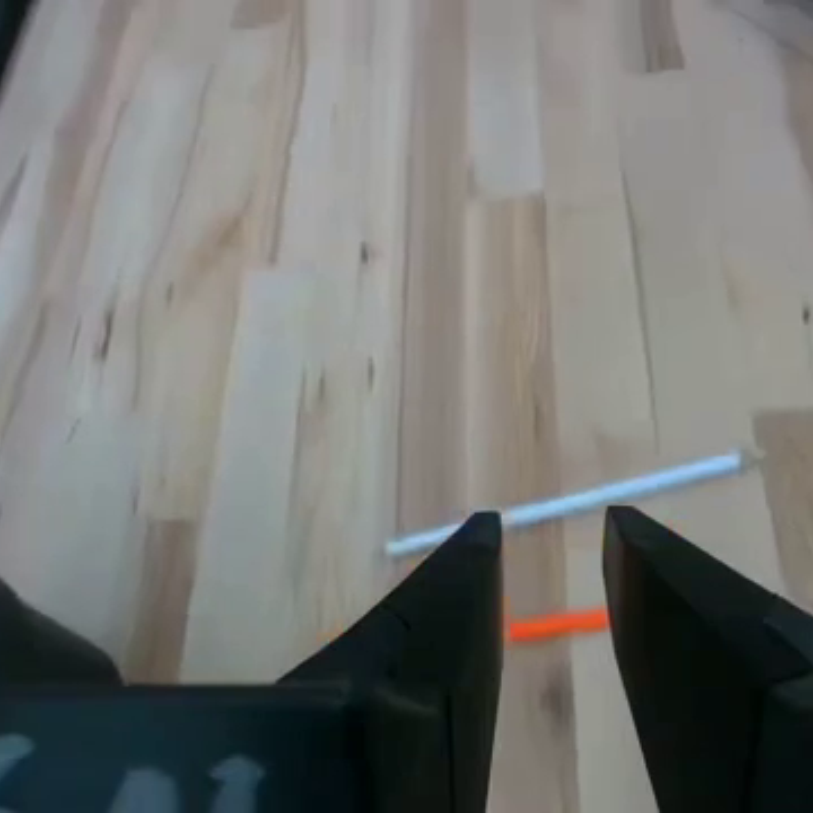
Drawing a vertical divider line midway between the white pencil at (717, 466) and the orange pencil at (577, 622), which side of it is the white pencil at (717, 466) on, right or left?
right
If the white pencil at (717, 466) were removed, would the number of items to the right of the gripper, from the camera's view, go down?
yes
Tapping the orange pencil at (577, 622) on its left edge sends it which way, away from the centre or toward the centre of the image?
away from the centre
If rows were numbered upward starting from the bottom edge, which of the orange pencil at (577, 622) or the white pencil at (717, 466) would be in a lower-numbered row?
the orange pencil
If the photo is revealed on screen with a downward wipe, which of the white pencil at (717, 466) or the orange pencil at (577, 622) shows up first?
the white pencil
